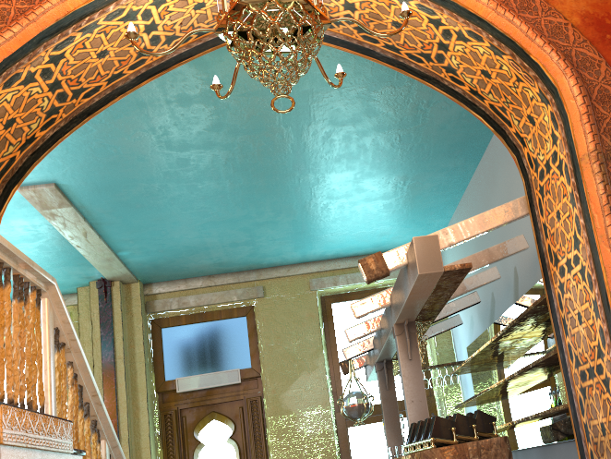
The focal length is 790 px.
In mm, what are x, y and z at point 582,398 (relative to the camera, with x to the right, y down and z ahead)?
(1781, 1078, 4777)

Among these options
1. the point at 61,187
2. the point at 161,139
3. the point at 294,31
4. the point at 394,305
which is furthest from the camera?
the point at 61,187

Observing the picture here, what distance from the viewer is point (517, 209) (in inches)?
221

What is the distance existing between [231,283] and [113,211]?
3331 mm

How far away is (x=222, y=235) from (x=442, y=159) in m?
3.19

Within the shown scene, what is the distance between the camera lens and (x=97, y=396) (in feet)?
25.0

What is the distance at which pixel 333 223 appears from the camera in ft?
34.7

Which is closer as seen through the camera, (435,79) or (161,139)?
(435,79)

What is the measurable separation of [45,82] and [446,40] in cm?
251

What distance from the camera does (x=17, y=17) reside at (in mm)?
4688

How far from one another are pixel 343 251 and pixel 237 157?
4099 millimetres

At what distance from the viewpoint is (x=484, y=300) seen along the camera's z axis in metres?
9.59

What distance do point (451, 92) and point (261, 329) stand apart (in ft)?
22.9

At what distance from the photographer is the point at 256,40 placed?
3479 millimetres

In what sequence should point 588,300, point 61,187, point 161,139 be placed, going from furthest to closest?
point 61,187 → point 161,139 → point 588,300

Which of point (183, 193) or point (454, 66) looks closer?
point (454, 66)

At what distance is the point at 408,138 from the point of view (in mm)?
8228

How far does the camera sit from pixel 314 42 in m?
3.56

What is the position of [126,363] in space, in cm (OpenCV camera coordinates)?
(-241, 188, 1152)

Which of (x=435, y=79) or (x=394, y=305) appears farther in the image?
(x=394, y=305)

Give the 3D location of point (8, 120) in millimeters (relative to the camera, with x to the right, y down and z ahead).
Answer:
(-1760, -650, 5116)

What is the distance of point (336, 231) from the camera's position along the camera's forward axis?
431 inches

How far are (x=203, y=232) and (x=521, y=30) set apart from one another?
6.33 meters
